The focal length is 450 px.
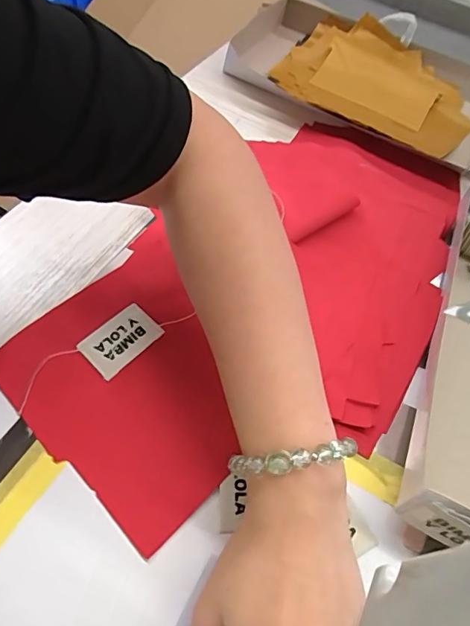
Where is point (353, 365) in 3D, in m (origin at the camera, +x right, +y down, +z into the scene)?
(0.085, 0.038, 0.329)

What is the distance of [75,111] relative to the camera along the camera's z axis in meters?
0.19

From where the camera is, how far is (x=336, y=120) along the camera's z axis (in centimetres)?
50.1

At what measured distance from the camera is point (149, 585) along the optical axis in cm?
24.4

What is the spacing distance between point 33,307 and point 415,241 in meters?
0.33

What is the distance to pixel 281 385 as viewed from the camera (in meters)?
0.23

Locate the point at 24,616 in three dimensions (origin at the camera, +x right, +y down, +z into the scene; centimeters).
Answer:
(-10.4, 15.0, 23.1)

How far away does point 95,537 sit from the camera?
25.3 cm

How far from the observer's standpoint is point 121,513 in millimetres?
260

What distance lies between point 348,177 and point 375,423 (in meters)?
0.23

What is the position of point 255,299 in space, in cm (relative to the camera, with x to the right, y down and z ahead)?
(1.0, -0.7, 23.2)

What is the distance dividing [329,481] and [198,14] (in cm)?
84.2

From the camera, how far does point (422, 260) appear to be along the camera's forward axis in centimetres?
39.2

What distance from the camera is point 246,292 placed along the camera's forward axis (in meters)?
0.23

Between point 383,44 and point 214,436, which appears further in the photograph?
point 383,44

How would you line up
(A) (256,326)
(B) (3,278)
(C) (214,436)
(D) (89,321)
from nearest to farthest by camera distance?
1. (A) (256,326)
2. (C) (214,436)
3. (D) (89,321)
4. (B) (3,278)

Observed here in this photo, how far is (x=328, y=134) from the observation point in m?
0.52

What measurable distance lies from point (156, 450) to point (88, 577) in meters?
0.07

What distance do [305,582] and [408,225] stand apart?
1.053ft

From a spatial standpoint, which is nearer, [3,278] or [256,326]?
[256,326]

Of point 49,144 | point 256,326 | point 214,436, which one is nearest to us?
point 49,144

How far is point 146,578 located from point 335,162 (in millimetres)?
374

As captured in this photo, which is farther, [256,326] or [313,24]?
[313,24]
